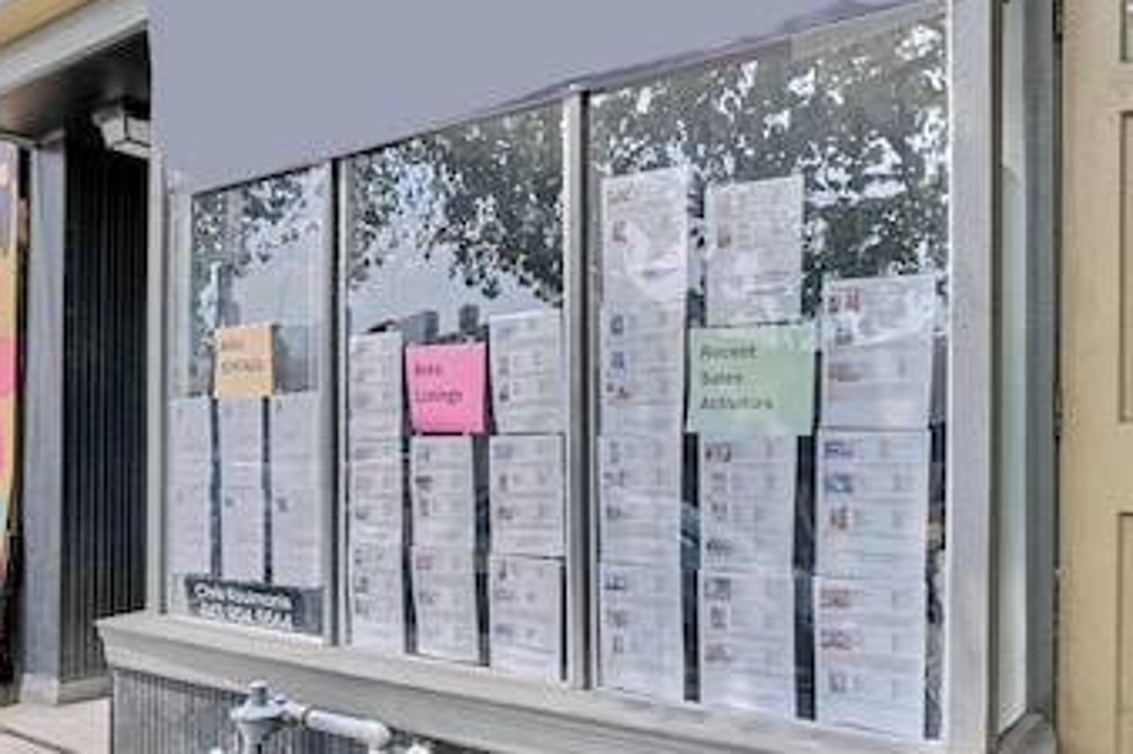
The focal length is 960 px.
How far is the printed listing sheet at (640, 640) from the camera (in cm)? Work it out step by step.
Edges: (643, 564), (643, 696)
Physical span: about 29.8 cm
Span in pixels = 696 - 564 = 132 px
Distance from the camera = focal length * physical span / span in pixels = 960 * 29.8 / 132 = 216.7 cm
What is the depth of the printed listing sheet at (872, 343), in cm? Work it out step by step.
Edges: (880, 276), (880, 430)
Physical span: about 29.9 cm
Span in pixels = 430 - 276 = 154 px
Distance from the camera = focal length * physical span / span in pixels = 960 * 29.9 / 154 = 186.4 cm
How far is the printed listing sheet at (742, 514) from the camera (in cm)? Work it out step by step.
Edges: (748, 437), (748, 571)
Physical span: about 28.2 cm
Span in pixels = 571 - 437 = 134 px
Distance from the camera = focal length * physical span / span in pixels = 960 * 28.2 / 134 = 202.0 cm
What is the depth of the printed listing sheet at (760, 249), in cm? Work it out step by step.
Edges: (754, 180), (754, 324)
Physical span: about 30.0 cm
Span in pixels = 324 - 180 = 144 px
Distance from the camera = focal length * physical span / span in pixels = 960 * 30.0 / 144 = 200.0 cm
